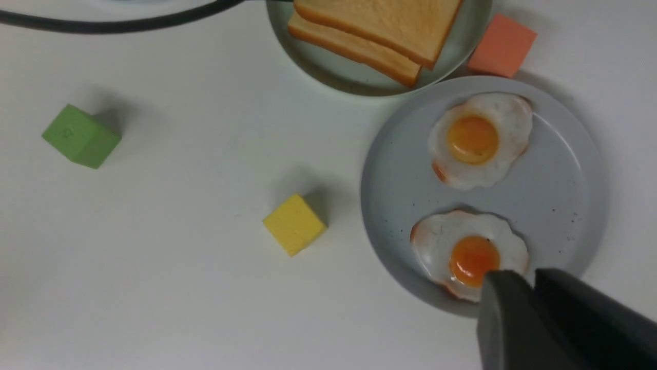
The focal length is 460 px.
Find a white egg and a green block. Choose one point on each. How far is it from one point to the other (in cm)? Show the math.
White egg: at (480, 132), depth: about 37.3 cm
Green block: at (78, 136), depth: about 36.6 cm
Offset in the image plane: about 31.6 cm
Depth offset = 37.3 - 36.6 = 0.7 cm
Total distance = sqrt(offset in the image plane^2 + depth offset^2) = sqrt(31.6^2 + 0.7^2) = 31.6 cm
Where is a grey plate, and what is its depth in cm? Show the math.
Location: (551, 201)
Opposite edges: (368, 234), (594, 146)
Size in pixels = sqrt((594 - 368)^2 + (234 - 146)^2) = 243 px
Physical size: about 18.9 cm
Depth = focal length * physical size / size in pixels = 460 * 18.9 / 243 = 35.8 cm
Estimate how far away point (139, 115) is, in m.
0.405
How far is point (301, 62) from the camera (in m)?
0.395
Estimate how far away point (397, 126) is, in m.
0.383
